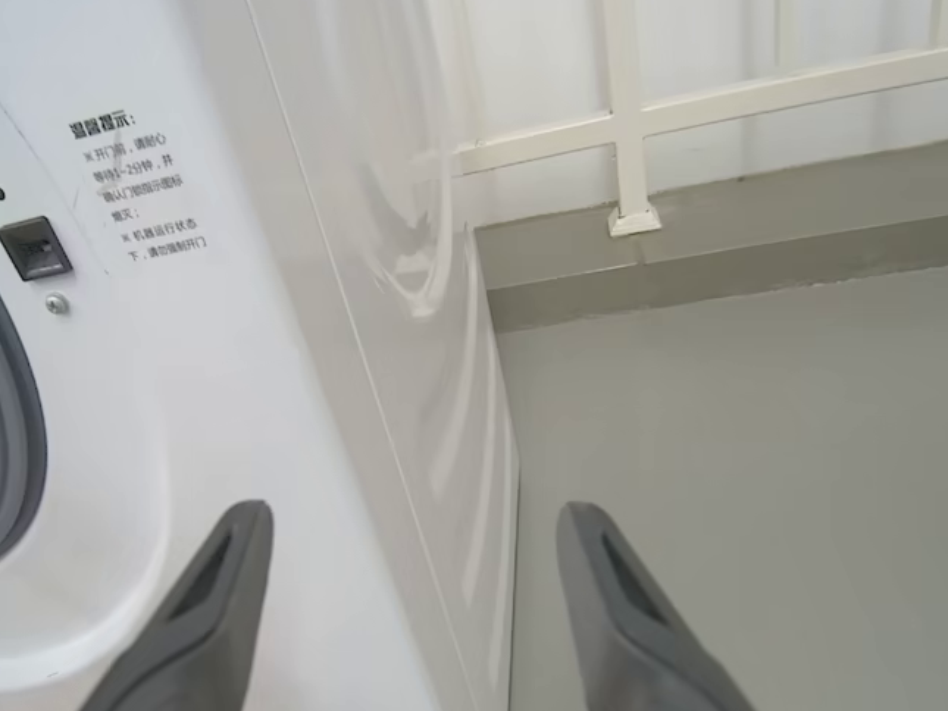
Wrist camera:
Where should a robot be, right or left of the printed notice, to pull it away from the side edge of the picture it's nearest?
Answer:
right
If the robot turned its wrist camera as little as possible so that the printed notice just slipped out of view, would it turn right or left?
Answer:
right
